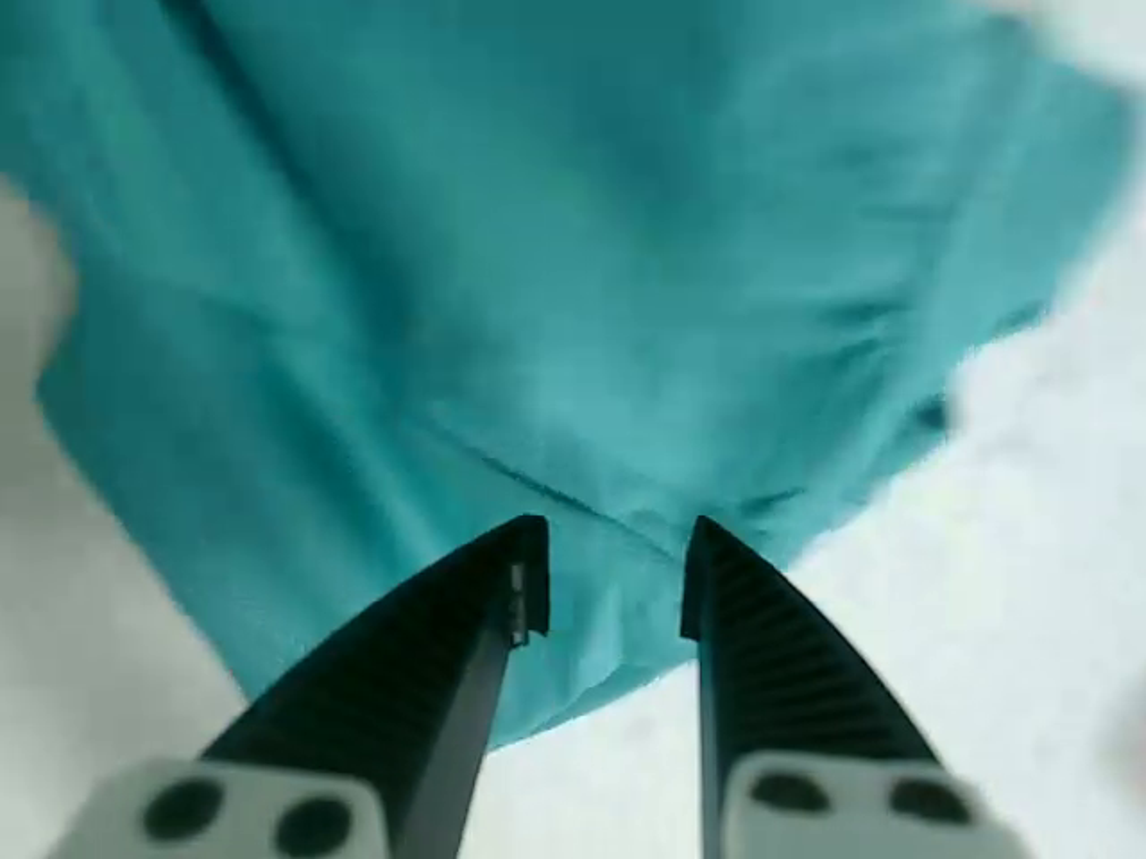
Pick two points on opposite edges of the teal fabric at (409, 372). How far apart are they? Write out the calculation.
Physical size ≈ 17.6 cm
Edge pixels: (45, 372), (951, 372)
Size in the image = 951 - 45 = 906 px
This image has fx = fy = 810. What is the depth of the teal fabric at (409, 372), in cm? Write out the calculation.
Distance = focal length · physical size / size in the image = 810 · 17.6 / 906 = 15.7 cm
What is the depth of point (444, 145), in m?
0.147
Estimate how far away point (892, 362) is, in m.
0.158
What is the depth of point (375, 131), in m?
0.146
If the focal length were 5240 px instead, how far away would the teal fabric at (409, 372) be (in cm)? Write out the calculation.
Distance = focal length · physical size / size in the image = 5240 · 17.6 / 906 = 101.8 cm
